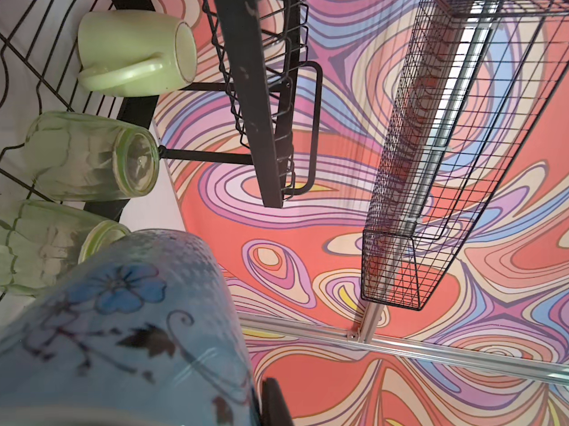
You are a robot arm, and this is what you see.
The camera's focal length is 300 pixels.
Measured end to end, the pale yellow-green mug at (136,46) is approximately 12.0 cm.
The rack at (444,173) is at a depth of 50.0 cm.
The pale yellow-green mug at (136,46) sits 29.9 cm from the camera.
